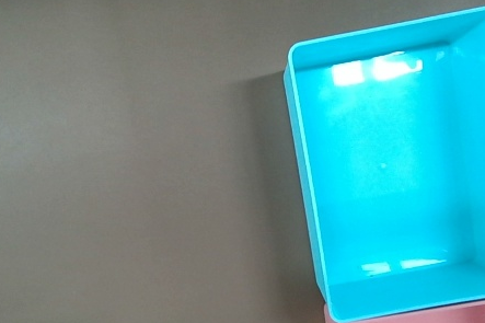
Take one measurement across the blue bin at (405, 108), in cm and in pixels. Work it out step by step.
Real span ≈ 33.1 cm
Edge pixels: (393, 24), (439, 304)
Span in the image = √((439 - 393)² + (304 - 24)²) = 284 px
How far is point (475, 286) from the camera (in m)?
0.519
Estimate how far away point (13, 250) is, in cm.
60.0
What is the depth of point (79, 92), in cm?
57.7
